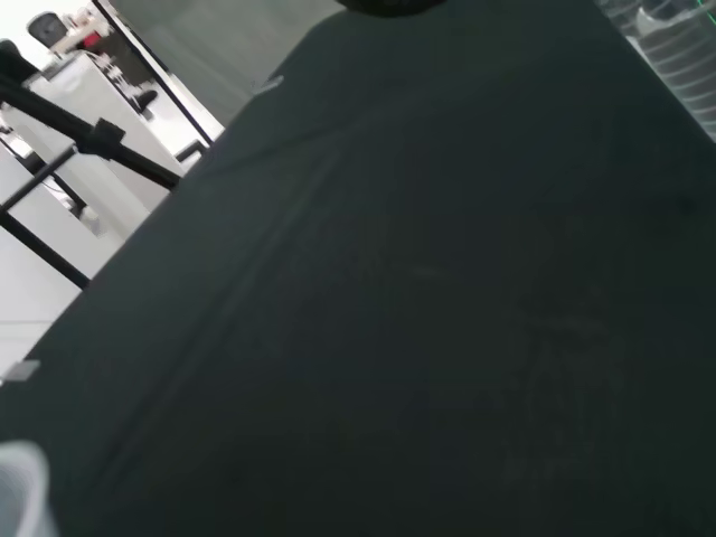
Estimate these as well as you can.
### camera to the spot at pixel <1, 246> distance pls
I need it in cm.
213.2cm.

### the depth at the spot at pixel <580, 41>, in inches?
17.0in.

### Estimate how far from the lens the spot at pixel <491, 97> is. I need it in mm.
444mm.

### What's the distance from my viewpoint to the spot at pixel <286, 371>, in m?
0.343m.

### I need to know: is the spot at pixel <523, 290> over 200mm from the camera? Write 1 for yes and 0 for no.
1

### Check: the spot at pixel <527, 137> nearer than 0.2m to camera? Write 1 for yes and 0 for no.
0

